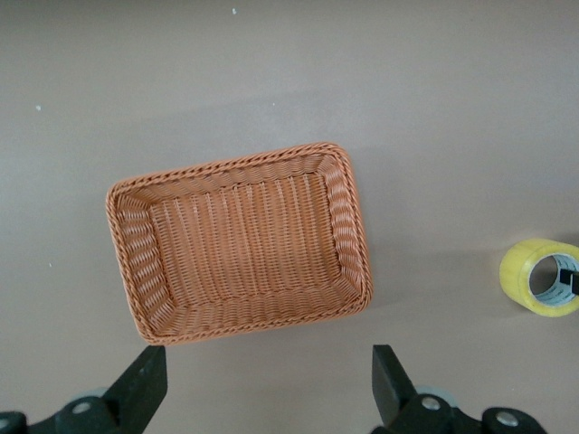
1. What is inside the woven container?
Nothing is inside the woven container; it is empty.
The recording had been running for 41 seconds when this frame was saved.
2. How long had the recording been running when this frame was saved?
It had been running for 41 seconds.
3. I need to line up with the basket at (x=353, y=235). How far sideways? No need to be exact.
9 centimeters right
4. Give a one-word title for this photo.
Basket
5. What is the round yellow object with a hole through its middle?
A roll of tape
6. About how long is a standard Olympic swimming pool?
A standard Olympic swimming pool is 50 metres long.
